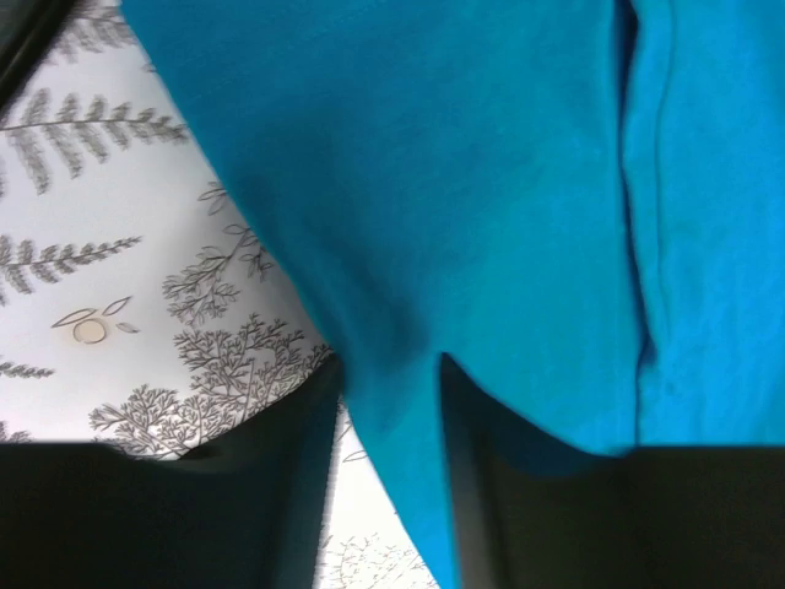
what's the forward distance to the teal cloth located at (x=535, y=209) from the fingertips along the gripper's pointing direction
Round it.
Roughly 0.04 m
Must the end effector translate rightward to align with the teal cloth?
Yes
